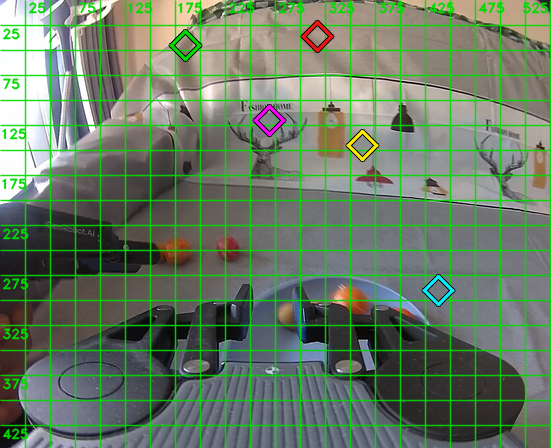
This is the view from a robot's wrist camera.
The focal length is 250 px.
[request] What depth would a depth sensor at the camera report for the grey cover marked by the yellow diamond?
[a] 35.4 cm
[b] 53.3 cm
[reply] b
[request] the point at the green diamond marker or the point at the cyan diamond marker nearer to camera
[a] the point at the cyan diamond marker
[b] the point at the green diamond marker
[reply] a
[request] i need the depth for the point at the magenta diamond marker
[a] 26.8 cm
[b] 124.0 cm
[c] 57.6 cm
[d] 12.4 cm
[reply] c
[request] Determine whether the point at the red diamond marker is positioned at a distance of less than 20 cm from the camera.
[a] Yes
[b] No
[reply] b
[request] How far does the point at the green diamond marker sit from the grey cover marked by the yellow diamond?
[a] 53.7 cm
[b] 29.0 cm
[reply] a
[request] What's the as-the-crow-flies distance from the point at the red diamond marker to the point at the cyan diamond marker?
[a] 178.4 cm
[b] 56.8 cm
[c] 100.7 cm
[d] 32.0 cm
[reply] b
